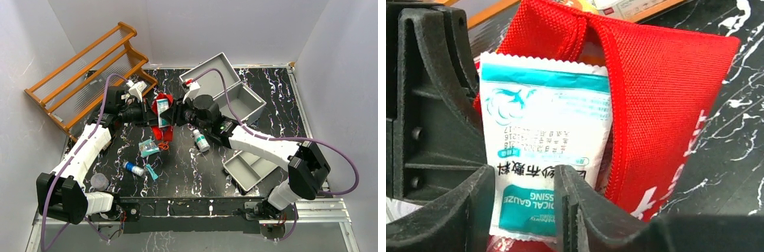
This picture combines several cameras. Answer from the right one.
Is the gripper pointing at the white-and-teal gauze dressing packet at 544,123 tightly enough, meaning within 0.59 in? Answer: No
